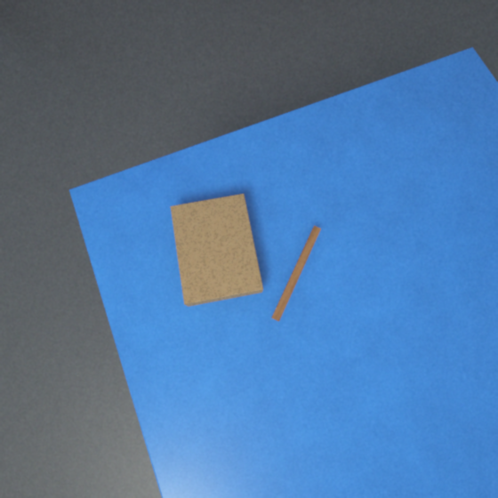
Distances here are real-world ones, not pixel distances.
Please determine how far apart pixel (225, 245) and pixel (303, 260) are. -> 11.9 cm
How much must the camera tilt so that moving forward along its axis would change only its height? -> 15°
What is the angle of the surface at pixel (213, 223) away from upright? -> 90°
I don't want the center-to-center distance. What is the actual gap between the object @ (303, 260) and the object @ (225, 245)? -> 2.8 cm
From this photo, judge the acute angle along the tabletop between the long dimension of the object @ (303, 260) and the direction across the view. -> 64°
